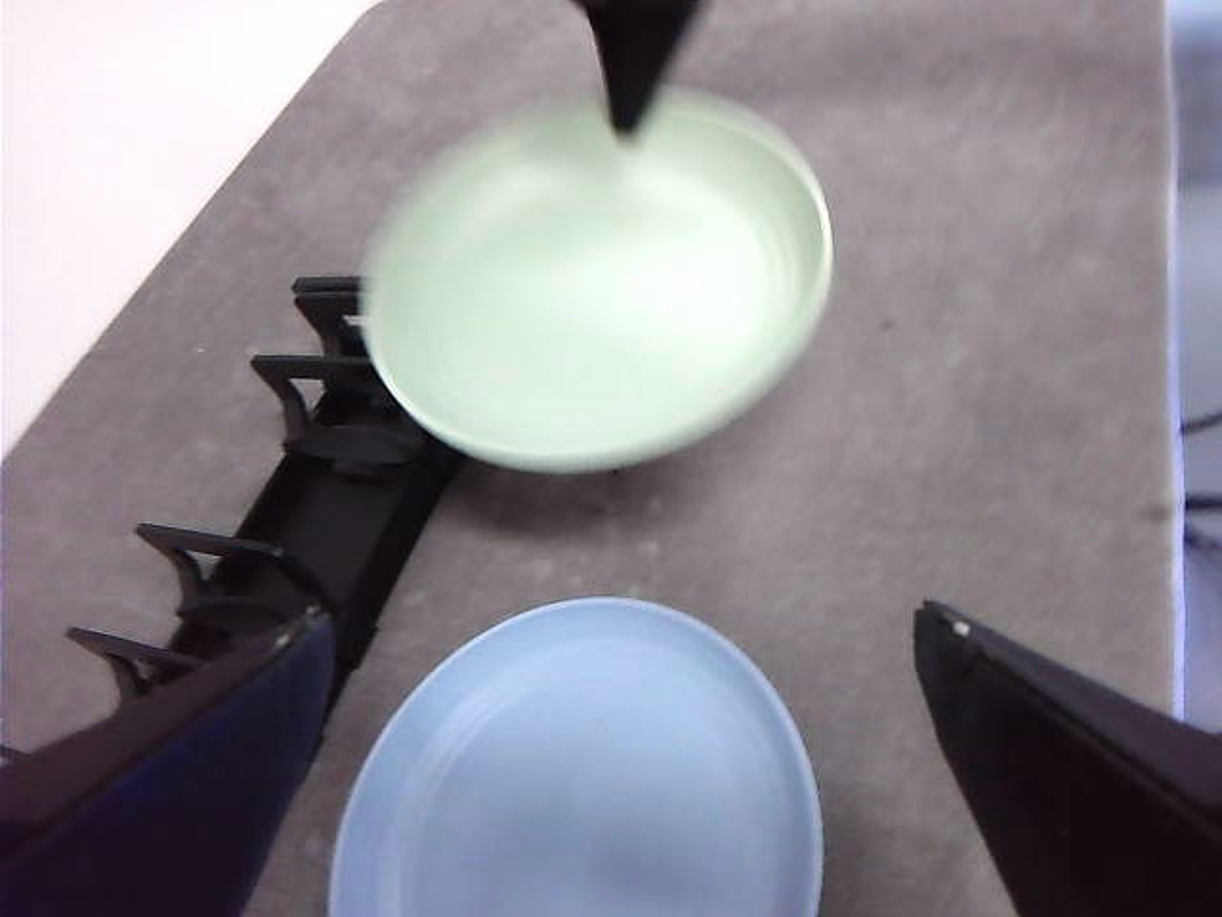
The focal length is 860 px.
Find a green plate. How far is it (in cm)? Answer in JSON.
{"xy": [587, 295], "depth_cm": 39.4}
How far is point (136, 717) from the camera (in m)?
0.10
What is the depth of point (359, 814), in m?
0.37
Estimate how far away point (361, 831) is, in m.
0.37
